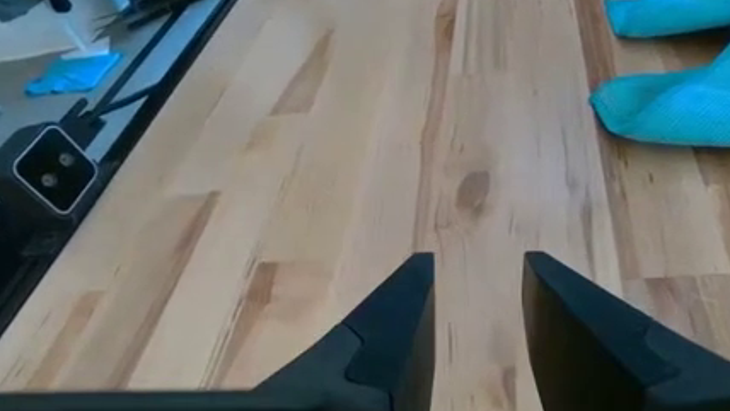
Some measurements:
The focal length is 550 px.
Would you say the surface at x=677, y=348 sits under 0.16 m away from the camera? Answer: yes
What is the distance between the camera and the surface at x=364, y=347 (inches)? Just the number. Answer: 3
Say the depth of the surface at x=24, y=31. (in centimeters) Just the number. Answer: 275
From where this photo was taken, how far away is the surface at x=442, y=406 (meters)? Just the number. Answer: 0.21
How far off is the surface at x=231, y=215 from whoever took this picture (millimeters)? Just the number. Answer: 330
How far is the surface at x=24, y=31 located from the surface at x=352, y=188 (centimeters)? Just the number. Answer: 300
